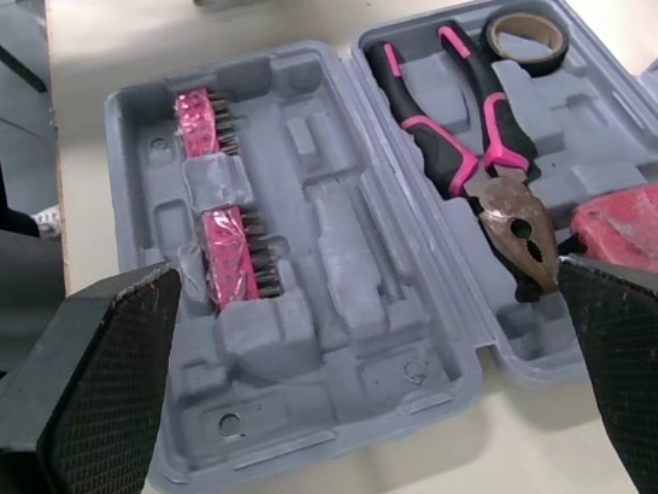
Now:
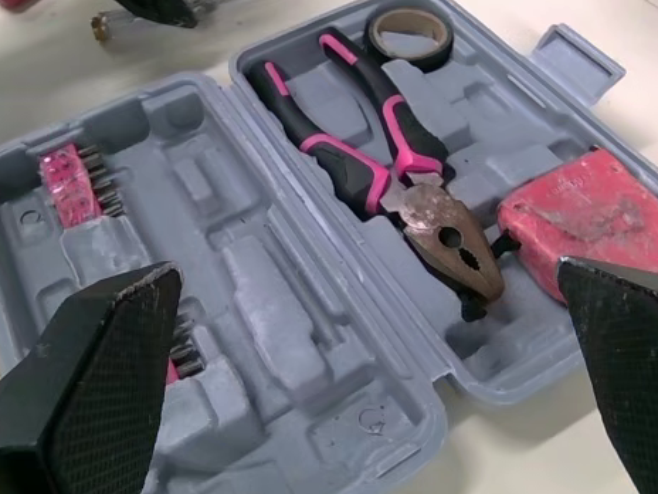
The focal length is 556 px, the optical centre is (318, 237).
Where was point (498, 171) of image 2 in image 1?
[581, 178]
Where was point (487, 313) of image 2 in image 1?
[540, 300]
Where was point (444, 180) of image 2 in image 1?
[528, 178]
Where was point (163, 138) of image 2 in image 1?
[282, 96]
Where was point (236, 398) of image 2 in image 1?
[303, 324]
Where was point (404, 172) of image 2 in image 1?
[492, 163]
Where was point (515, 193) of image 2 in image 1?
[592, 201]
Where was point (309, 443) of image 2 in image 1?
[357, 377]
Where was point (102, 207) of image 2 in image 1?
[221, 145]
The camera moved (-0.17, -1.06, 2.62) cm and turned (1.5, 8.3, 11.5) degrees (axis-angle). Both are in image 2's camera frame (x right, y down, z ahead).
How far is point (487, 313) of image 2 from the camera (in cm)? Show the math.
Same point in image 1: (540, 300)
Lens distortion: small
With the camera's turn undone = (540, 300) rotated by (-1.5, -8.3, -11.5) degrees = (461, 276)
Disparity in y = 276 - 313 = -37 px
Pixels from centre = 276 - 237 = 39 px
Depth = (focal length · move down - pixels from centre · move ahead) / disparity = (556 · (-1.06) - 39 · 2.62) / (-37) = (-589.36 - 102.18) / (-37) = -691.54 / (-37) = 18.7 cm
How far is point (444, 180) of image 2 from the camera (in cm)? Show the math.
Same point in image 1: (528, 178)
Lens distortion: small
With the camera's turn undone = (528, 178) rotated by (-1.5, -8.3, -11.5) degrees = (427, 164)
Disparity in x = 427 - 444 = -17 px
Pixels from centre = 427 - 318 = 109 px
Depth = (focal length · move right - pixels from centre · move ahead) / disparity = (556 · (-0.17) - 109 · 2.62) / (-17) = (-94.52 - 285.58) / (-17) = -380.1 / (-17) = 22.4 cm
